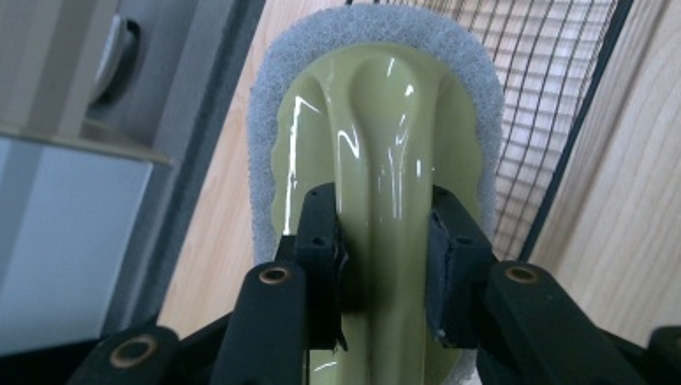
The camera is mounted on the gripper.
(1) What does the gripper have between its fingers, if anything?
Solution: The gripper is holding the handle of a green scrubber.
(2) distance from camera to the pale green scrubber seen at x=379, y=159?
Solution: 3.4 inches.
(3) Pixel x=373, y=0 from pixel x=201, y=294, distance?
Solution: 14.0 inches.
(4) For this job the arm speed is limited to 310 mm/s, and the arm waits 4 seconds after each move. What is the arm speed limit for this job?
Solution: 310 mm/s
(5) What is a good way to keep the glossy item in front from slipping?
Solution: Grip the raised middle firmly
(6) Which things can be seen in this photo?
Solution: Green scrubber with grey pad, dark mesh, wood-look surface, black gripper fingers
